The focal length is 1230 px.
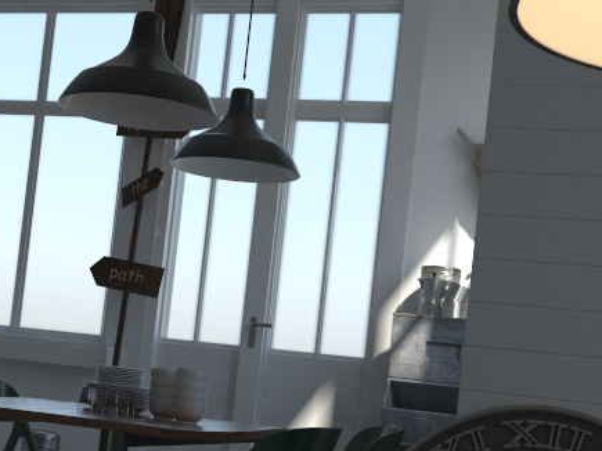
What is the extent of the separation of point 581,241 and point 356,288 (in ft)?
9.04

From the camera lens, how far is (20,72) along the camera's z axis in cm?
758

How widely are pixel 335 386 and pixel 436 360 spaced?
97 centimetres

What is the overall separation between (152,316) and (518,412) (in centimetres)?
338

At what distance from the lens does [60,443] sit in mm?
7053

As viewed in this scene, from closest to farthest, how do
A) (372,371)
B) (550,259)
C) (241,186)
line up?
1. (550,259)
2. (372,371)
3. (241,186)

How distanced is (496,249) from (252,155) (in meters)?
1.87

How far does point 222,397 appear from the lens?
22.5 feet

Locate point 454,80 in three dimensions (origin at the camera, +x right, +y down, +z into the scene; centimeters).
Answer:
(82, -77, 674)

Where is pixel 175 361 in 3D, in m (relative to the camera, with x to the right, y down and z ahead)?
(-0.72, 0.78, 6.98)

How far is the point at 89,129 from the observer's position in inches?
291

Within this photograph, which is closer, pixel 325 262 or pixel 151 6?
pixel 325 262

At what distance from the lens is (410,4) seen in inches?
270

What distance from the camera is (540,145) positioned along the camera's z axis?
4188 mm

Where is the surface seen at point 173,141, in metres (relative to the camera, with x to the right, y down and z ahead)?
(-0.74, -0.48, 7.15)

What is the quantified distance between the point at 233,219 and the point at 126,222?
64 cm

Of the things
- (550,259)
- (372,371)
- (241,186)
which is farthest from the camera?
(241,186)

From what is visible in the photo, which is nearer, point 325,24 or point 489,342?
point 489,342

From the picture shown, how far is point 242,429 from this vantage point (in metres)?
4.80

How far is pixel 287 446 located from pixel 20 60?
4556 millimetres

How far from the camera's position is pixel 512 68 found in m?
4.26

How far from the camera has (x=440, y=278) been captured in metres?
6.35
